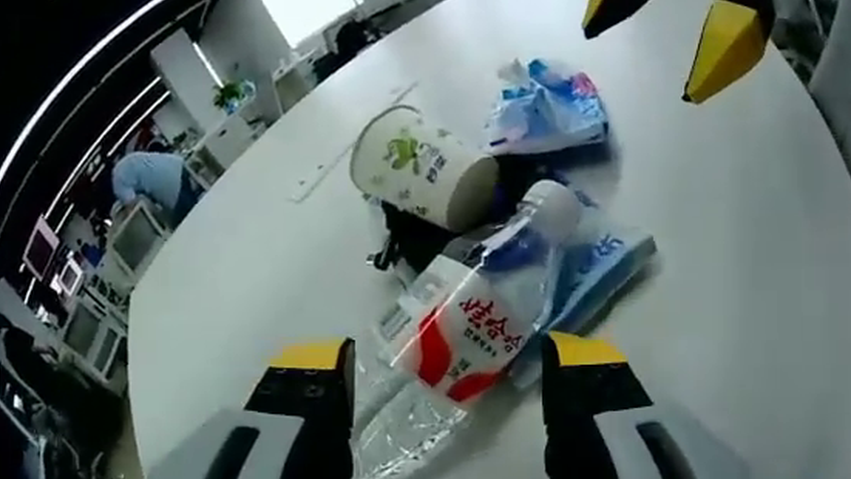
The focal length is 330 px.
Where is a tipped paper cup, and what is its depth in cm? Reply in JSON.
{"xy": [420, 164], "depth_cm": 19.2}
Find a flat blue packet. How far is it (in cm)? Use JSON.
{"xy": [603, 269], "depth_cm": 14.7}
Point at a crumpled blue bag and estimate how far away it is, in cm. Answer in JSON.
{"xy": [545, 110], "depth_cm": 21.5}
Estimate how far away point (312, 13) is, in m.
3.235
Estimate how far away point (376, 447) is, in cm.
14.2
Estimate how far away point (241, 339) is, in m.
0.254
